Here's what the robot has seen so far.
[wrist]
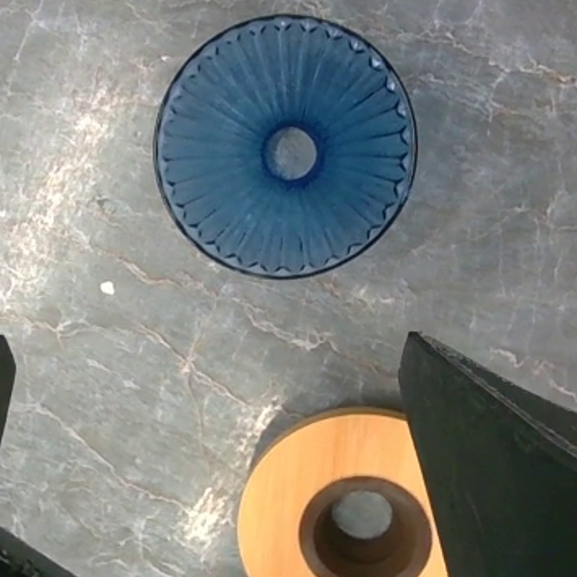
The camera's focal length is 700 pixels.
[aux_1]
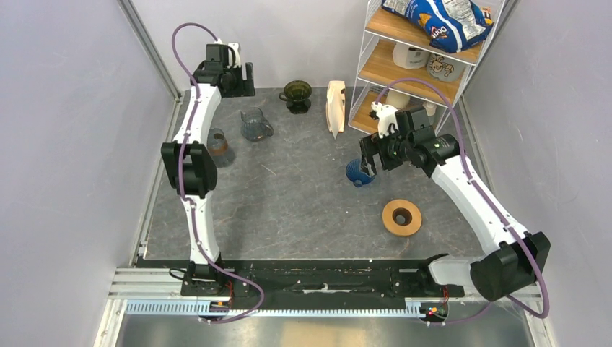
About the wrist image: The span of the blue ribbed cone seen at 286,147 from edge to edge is 9.4 cm.
